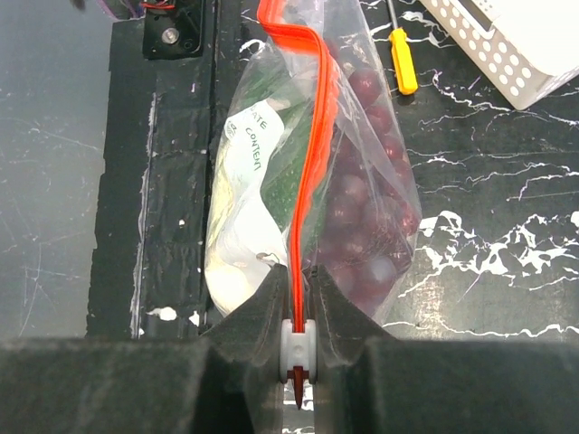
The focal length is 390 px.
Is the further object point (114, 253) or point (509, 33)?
point (114, 253)

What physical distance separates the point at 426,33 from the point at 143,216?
345 millimetres

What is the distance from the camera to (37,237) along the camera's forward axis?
42.9 centimetres

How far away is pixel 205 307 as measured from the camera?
1.251ft

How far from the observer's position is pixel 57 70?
0.47 m

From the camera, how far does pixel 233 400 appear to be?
1.72 inches

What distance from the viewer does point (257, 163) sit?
0.571ft

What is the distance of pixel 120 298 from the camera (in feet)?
1.29

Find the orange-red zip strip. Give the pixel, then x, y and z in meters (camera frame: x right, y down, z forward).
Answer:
[314, 154], at (0.009, -0.022, 0.138)

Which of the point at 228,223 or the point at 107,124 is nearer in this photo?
the point at 228,223

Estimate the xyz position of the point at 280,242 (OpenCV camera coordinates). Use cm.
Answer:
(-0.3, 0.9, 14.0)

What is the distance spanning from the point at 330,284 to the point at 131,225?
0.34 metres

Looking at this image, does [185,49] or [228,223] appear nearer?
[228,223]

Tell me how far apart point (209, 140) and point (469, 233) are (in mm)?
274

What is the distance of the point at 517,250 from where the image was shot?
33.4 cm

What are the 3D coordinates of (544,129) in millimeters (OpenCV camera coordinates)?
(235, -80, 351)

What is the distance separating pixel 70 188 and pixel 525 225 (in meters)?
0.46

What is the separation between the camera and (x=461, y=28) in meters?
0.35
